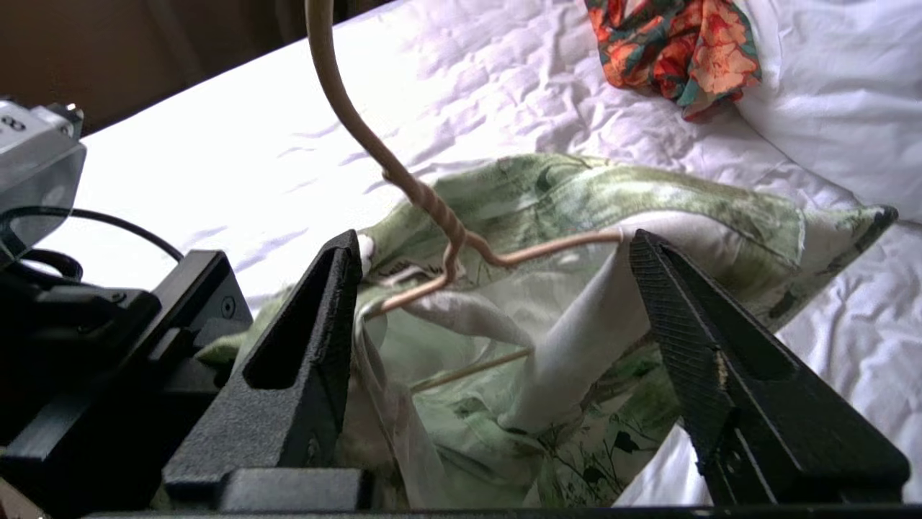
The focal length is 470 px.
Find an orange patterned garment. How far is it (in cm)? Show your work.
Location: (677, 50)
Opposite edges: (601, 60), (758, 60)
Apparent span = 758 - 601 = 157 px
Physical span ≈ 24.2 cm
Distance = focal length * physical span / apparent span = 470 * 24.2 / 157 = 72.4 cm
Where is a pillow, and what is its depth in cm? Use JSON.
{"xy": [843, 93], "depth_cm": 67.2}
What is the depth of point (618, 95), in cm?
80.3
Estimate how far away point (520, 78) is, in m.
0.80
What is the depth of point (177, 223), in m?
0.61
